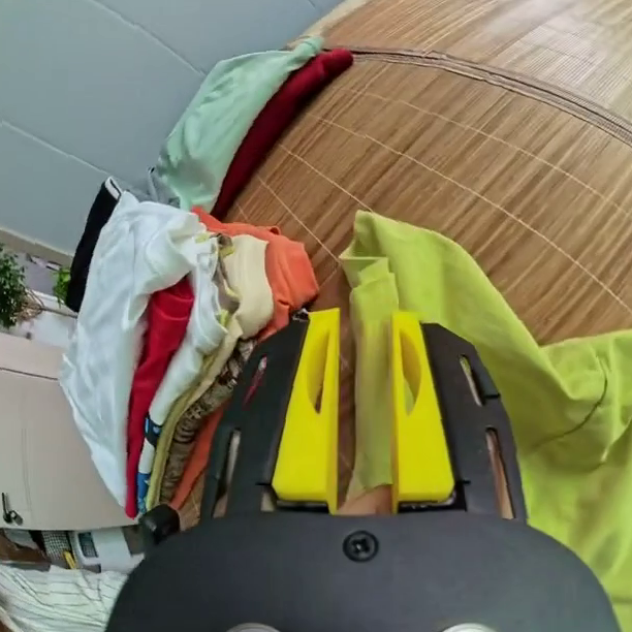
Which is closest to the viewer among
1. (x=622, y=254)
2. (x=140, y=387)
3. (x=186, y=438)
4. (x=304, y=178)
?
(x=622, y=254)

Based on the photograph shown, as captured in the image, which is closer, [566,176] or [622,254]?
[622,254]

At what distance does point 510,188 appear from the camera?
0.16 metres

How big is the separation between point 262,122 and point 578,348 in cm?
43.8

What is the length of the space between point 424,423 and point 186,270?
0.20 m

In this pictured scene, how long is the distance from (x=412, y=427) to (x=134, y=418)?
25.7 centimetres

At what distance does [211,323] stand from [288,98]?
0.34 m

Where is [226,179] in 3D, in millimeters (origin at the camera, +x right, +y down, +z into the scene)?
(-132, -192, 380)

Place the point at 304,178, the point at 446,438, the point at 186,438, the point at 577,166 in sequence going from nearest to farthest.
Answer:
the point at 446,438 → the point at 577,166 → the point at 186,438 → the point at 304,178

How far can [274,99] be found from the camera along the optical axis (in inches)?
13.60

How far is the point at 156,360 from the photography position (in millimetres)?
211

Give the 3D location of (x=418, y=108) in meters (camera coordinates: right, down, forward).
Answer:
(0.093, -0.209, 0.233)

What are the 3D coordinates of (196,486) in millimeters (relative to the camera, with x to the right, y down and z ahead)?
(-158, 209, 311)

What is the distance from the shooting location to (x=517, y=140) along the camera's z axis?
16.5 centimetres

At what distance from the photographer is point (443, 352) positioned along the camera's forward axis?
8.9 cm

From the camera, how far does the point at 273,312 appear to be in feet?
0.82

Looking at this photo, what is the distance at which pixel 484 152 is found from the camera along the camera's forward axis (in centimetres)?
18.2

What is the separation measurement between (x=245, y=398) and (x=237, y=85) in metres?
0.52

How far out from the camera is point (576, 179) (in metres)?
0.13

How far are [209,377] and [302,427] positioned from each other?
0.19m

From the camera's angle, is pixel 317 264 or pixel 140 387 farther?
pixel 317 264

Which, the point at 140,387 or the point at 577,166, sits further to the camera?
the point at 140,387

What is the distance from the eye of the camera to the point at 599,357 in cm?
10.5
